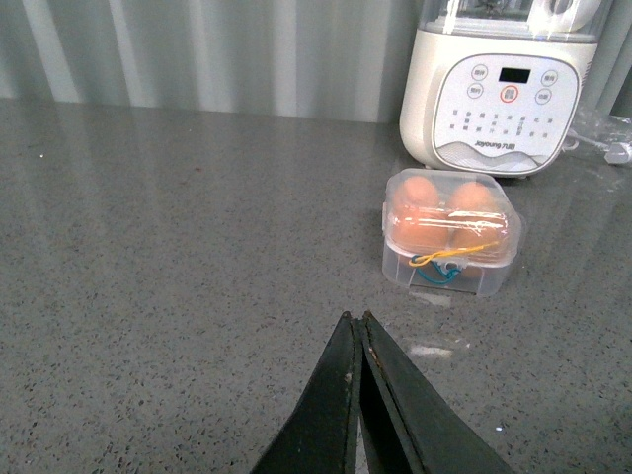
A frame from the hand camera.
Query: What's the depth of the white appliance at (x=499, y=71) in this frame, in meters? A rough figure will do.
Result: I'd estimate 0.44 m.
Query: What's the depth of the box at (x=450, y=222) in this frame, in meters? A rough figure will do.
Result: I'd estimate 0.30 m.
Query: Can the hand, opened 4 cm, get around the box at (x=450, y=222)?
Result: No
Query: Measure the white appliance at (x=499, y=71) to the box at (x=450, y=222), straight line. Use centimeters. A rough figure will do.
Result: Approximately 25 cm.
